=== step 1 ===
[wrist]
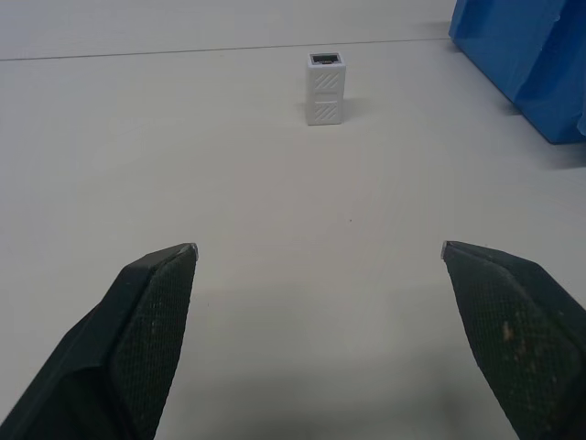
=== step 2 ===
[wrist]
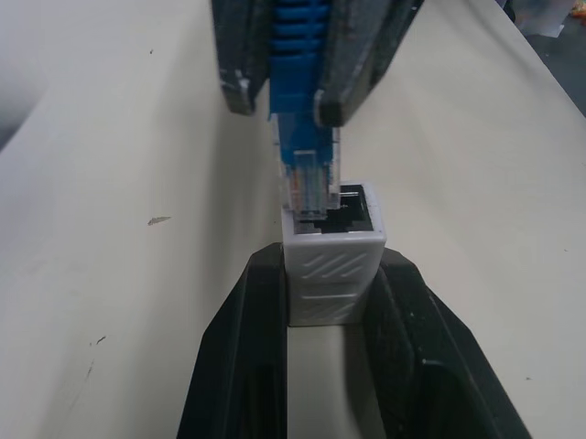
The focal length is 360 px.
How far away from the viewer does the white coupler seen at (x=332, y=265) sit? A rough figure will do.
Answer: Looks like 3 in.
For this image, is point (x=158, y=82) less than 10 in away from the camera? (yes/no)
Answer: yes
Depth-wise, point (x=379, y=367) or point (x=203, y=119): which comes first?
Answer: Looks like point (x=379, y=367).
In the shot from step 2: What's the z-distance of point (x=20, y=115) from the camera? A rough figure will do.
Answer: About 6 in from the camera.
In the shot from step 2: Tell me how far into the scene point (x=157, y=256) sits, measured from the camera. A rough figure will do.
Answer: 4 in from the camera.
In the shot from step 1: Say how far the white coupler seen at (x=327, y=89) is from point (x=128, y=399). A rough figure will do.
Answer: 7 in or so.
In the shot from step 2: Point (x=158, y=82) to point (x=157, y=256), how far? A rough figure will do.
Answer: Best guess: 4 in.
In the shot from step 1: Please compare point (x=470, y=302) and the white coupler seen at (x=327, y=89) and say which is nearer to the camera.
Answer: Looks like point (x=470, y=302).
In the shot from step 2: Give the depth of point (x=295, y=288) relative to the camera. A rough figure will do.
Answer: It's roughly 3 in from the lens.
